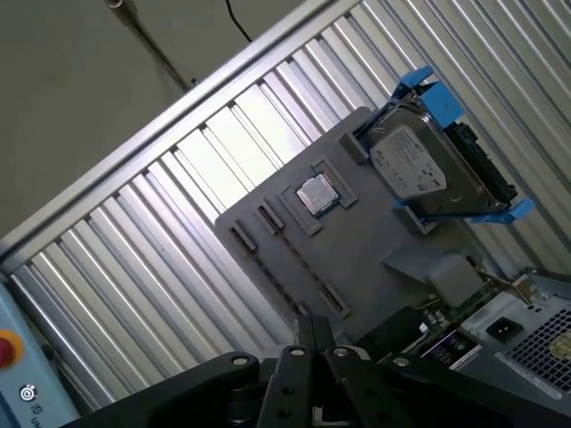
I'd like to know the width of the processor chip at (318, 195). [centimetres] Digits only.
3.4
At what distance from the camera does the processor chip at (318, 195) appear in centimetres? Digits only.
36.0
